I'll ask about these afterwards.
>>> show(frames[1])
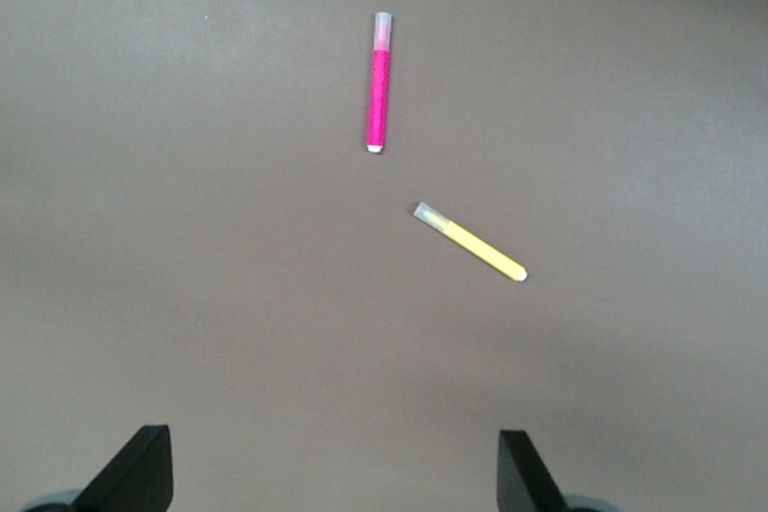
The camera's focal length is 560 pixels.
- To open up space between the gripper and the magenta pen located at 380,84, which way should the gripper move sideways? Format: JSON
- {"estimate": "left"}
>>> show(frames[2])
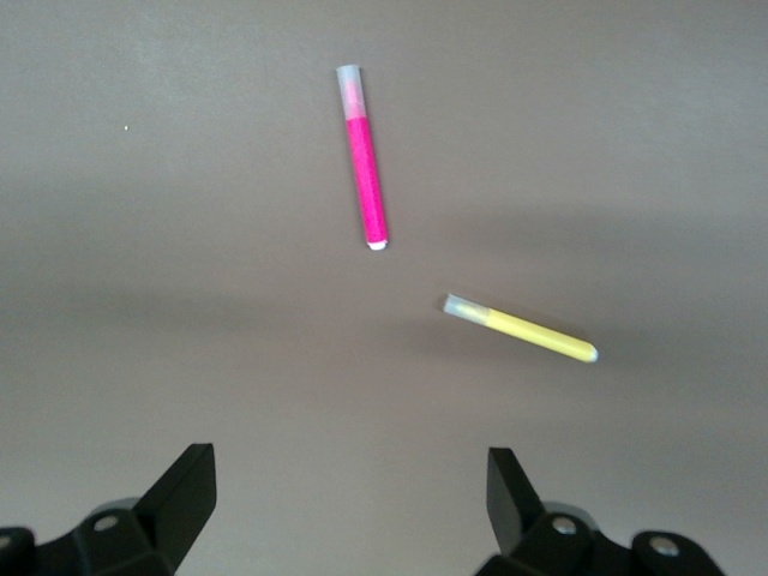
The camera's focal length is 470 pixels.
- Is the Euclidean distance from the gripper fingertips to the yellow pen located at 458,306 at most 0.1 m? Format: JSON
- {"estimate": false}
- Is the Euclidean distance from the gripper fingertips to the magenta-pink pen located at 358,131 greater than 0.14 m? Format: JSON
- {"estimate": true}
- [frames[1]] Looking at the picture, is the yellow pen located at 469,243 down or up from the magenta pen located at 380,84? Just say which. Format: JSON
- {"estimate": "down"}
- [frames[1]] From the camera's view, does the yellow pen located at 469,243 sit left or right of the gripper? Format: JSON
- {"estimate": "right"}
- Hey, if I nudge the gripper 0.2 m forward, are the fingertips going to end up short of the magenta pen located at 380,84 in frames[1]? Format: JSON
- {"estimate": true}
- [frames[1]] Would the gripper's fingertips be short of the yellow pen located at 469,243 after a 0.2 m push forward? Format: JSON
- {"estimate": true}
